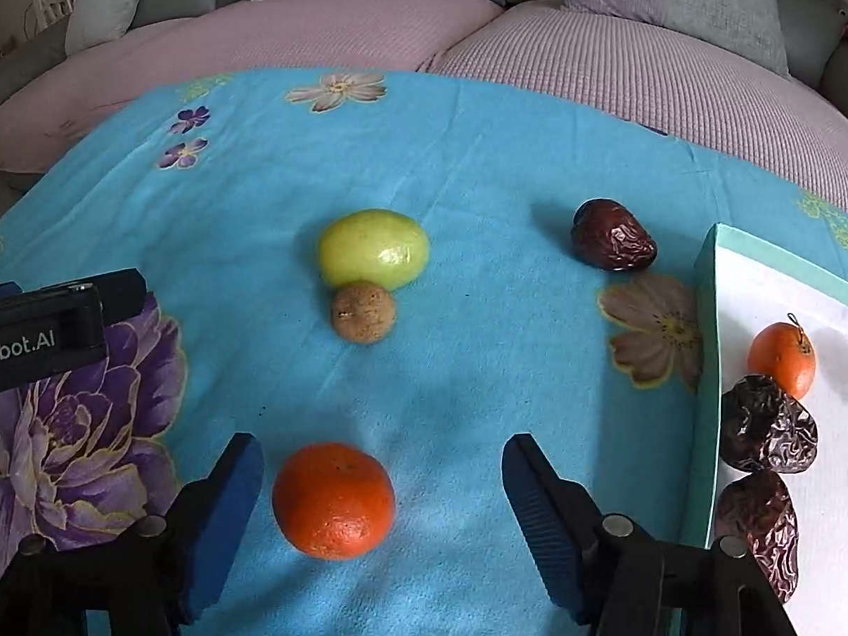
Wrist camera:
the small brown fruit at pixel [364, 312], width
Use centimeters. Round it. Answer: Roughly 3 cm.
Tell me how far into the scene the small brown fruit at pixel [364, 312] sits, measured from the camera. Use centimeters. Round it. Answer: Roughly 17 cm.
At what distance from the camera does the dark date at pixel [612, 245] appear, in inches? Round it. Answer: Roughly 7 in.
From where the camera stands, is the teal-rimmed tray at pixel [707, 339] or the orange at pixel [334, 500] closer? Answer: The orange.
